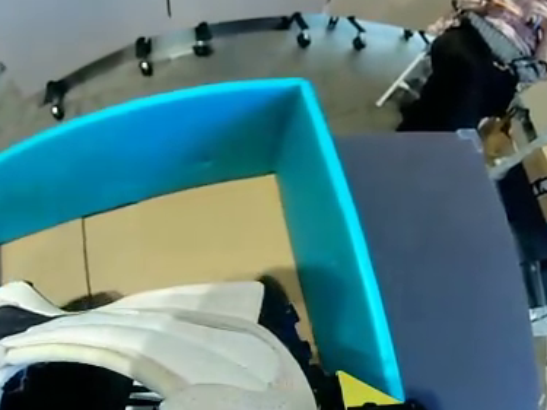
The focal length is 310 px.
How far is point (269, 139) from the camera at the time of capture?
0.259 metres

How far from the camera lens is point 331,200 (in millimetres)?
180

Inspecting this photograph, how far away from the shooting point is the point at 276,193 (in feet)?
1.031

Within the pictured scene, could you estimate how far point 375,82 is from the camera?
151.3 cm

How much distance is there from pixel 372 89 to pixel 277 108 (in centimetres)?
146.8

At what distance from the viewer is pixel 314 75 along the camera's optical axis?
4.809 feet

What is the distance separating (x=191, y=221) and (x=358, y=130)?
3.998ft

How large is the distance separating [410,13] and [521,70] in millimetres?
1019

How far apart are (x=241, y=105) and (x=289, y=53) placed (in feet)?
4.930

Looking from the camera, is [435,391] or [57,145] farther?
[435,391]

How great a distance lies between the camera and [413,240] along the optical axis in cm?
32.2

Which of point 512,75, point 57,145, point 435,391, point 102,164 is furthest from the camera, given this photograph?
point 512,75

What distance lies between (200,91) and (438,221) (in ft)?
0.990

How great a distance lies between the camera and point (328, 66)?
4.941ft

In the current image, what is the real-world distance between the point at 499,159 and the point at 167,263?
5.352ft

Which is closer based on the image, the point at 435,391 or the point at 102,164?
the point at 102,164

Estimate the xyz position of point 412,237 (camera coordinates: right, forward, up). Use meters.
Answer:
(0.157, 0.323, -0.033)

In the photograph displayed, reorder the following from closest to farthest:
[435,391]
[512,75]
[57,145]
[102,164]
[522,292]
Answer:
1. [57,145]
2. [102,164]
3. [435,391]
4. [522,292]
5. [512,75]

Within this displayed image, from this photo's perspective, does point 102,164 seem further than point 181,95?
Yes

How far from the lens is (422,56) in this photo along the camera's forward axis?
4.209 feet

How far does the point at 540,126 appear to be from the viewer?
147.8cm

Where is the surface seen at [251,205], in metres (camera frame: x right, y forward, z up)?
(-0.022, 0.307, 0.000)

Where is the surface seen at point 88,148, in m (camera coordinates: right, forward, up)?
(-0.136, 0.195, 0.047)
